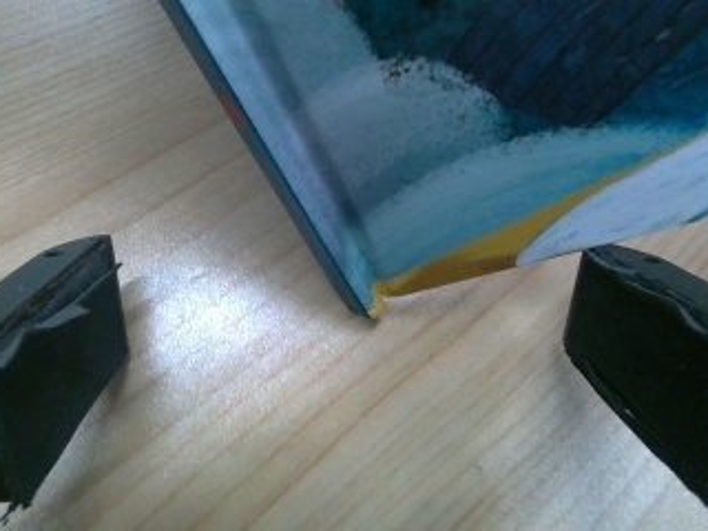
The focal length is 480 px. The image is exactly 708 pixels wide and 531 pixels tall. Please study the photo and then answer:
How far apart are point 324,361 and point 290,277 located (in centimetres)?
1.9

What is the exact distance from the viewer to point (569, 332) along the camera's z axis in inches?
3.78

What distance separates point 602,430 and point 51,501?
10.9 centimetres

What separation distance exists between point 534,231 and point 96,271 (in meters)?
0.07

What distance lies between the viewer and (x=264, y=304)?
10.1 centimetres

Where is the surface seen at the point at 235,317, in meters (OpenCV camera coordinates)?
(-0.025, 0.011, 0.099)

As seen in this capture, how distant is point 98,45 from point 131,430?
0.10 meters

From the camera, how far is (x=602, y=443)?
0.10m

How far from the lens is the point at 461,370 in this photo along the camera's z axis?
0.340ft

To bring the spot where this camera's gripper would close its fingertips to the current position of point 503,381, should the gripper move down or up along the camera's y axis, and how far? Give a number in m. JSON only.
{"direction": "down", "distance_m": 0.023}

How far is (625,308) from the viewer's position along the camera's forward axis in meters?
0.08

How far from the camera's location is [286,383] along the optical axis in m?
0.10

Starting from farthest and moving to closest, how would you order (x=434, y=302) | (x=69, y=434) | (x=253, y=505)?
(x=434, y=302), (x=253, y=505), (x=69, y=434)

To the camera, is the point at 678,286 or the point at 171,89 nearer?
the point at 678,286

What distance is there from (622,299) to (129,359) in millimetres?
89

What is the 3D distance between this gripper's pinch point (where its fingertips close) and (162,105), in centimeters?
6.3

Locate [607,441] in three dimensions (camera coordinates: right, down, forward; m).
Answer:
(0.052, 0.037, 0.104)

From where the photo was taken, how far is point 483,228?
3.47 inches

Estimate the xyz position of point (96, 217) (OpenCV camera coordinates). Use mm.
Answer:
(-57, -11, 101)

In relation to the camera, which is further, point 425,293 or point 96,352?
point 425,293

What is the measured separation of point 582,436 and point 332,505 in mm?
54

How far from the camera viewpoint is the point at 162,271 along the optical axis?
0.10 metres

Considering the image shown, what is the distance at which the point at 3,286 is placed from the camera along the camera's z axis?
65 mm

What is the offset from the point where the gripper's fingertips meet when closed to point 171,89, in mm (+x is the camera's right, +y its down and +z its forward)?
(-46, -46, 4)

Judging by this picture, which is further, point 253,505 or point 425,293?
point 425,293

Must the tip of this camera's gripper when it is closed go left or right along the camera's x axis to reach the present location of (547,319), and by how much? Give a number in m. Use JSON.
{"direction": "right", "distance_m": 0.043}

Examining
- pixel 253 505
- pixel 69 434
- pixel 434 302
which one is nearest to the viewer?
pixel 69 434
